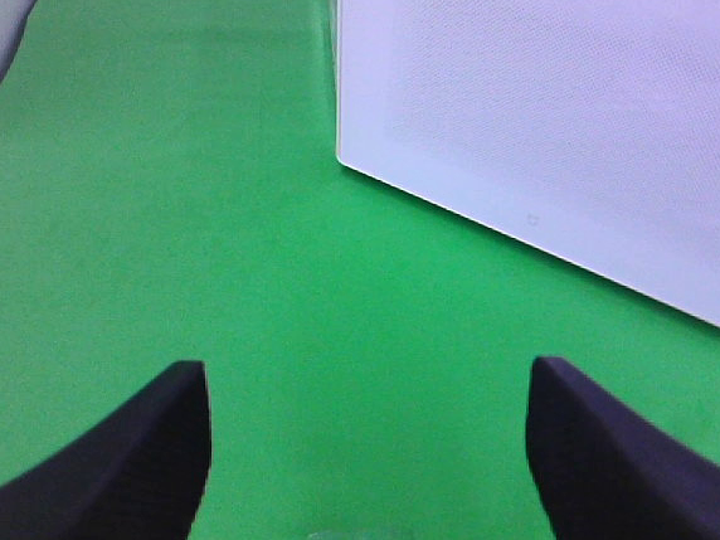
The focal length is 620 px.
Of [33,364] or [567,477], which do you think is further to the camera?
[33,364]

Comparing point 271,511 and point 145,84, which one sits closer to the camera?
point 271,511

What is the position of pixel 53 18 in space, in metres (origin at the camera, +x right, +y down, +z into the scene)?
(-0.353, -0.291, 0.717)

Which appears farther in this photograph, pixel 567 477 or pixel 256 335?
pixel 256 335

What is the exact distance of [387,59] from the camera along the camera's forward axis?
393mm

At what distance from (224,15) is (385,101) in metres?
0.39

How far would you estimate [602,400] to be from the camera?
0.320 ft

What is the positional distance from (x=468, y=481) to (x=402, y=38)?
0.26 metres

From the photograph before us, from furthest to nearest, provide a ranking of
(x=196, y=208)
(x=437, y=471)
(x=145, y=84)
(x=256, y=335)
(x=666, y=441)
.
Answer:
1. (x=145, y=84)
2. (x=196, y=208)
3. (x=256, y=335)
4. (x=437, y=471)
5. (x=666, y=441)

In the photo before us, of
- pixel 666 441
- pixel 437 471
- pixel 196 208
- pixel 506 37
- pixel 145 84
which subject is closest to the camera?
pixel 666 441

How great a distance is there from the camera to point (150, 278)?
0.47 metres

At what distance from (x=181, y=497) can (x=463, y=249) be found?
390mm

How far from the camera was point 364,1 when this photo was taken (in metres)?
0.39

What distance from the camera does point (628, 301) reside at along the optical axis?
44.1 centimetres

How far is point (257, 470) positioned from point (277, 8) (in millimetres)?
549

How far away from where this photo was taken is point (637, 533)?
8.0 cm

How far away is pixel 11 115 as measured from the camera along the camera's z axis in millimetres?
601

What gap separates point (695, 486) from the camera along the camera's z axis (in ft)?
0.25

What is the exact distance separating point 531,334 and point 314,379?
15.1 centimetres

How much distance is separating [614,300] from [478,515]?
0.610 feet

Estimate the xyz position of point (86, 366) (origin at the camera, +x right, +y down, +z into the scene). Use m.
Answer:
(-0.181, 0.064, 0.420)

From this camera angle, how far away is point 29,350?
16.88 inches

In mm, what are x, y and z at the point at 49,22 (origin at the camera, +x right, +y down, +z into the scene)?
(-355, -285, 713)
